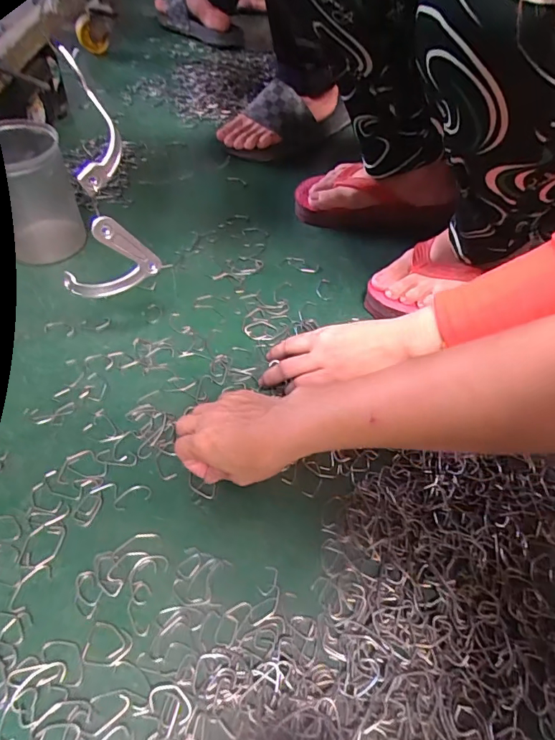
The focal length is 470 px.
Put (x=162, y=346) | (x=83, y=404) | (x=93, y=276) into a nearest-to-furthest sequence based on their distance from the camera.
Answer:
(x=83, y=404), (x=162, y=346), (x=93, y=276)

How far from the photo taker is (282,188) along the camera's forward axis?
2.360 feet

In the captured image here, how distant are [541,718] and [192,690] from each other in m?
0.236

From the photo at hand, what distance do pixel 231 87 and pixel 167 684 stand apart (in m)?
0.946

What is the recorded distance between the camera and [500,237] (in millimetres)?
487

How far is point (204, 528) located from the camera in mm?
390

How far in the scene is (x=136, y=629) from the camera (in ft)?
1.121

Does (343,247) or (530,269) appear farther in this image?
(343,247)

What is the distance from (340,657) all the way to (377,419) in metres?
0.180

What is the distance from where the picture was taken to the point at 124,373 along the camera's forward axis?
488mm

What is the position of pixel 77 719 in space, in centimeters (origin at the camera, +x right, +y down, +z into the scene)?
(-13.1, 22.9, 30.7)

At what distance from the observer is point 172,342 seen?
20.21 inches

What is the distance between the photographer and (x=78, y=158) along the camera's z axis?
72.6cm

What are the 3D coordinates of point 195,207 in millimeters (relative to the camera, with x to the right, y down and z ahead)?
(-117, -232, 670)

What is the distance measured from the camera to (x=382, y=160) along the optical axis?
1.924 ft

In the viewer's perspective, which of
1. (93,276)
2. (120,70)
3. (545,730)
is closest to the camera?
(545,730)

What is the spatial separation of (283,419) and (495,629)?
0.221 m

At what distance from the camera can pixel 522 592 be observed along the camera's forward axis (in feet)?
1.199

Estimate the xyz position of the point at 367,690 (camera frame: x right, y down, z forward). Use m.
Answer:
(0.061, 0.219, 0.320)

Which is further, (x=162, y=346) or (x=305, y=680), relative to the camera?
(x=162, y=346)

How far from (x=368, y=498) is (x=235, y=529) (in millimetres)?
118

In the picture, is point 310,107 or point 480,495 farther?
point 310,107

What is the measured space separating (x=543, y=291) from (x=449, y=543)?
21.1cm
